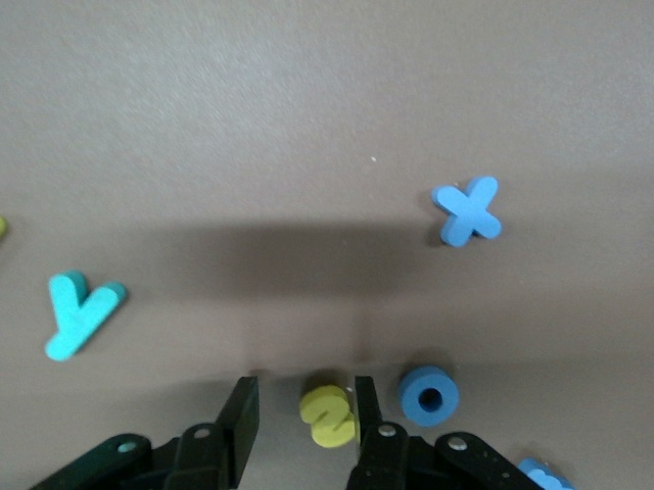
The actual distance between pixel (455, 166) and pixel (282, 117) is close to 7.0 centimetres.
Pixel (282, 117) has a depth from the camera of 14.7 centimetres.
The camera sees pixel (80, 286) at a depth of 14.5 centimetres.
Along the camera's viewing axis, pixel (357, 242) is 15.9 centimetres out.
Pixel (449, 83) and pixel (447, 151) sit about 2.6 centimetres from each other.
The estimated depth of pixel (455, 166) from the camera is 15.8 centimetres.
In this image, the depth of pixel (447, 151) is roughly 15.6 centimetres.
